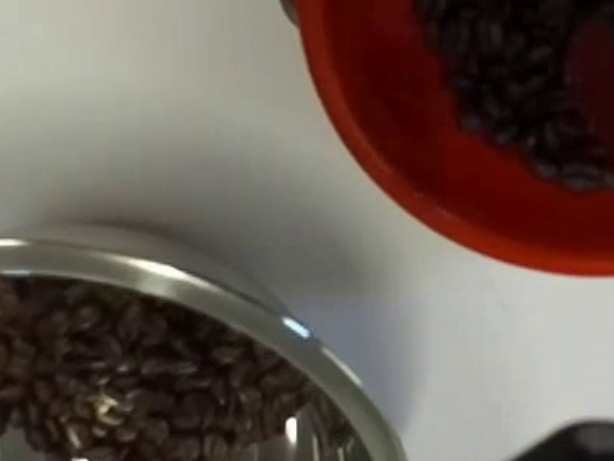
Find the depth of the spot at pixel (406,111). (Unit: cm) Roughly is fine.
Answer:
31 centimeters
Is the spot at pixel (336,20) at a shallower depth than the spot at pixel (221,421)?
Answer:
Yes
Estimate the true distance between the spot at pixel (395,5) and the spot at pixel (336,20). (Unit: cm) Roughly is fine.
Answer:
3 centimeters
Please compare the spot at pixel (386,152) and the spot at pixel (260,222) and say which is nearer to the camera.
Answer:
The spot at pixel (386,152)
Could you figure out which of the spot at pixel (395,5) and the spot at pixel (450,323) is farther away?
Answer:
The spot at pixel (450,323)
